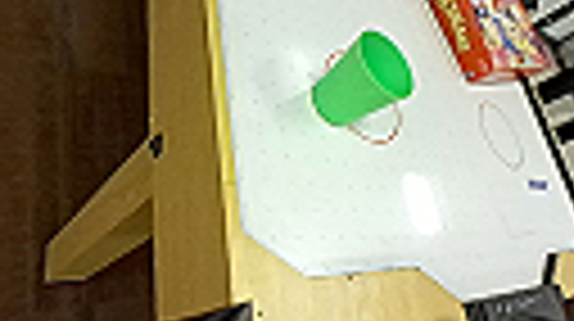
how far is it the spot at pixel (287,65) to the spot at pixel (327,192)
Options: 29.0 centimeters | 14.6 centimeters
14.6 centimeters
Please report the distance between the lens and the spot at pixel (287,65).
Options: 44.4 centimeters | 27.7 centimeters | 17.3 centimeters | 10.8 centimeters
44.4 centimeters
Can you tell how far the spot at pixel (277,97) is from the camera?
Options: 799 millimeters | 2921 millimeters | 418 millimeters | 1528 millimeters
418 millimeters
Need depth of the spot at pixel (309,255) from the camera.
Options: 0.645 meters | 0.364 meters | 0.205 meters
0.364 meters
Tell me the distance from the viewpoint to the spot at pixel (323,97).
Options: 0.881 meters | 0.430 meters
0.430 meters
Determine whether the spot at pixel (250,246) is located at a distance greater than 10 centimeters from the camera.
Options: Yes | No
Yes
